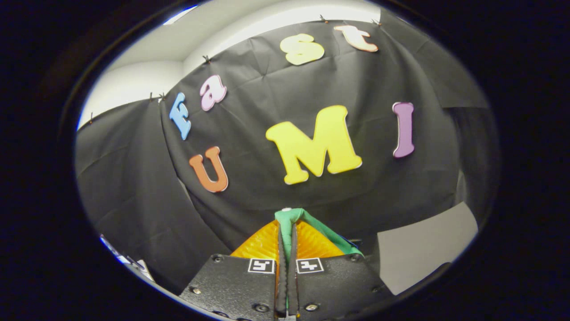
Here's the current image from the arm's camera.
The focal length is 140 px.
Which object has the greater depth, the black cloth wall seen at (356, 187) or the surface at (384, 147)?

The black cloth wall seen at (356, 187)

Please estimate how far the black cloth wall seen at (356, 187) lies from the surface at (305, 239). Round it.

60 cm

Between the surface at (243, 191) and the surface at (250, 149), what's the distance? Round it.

28 cm

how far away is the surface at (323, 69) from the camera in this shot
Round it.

48 cm

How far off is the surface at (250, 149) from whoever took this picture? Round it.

67 cm

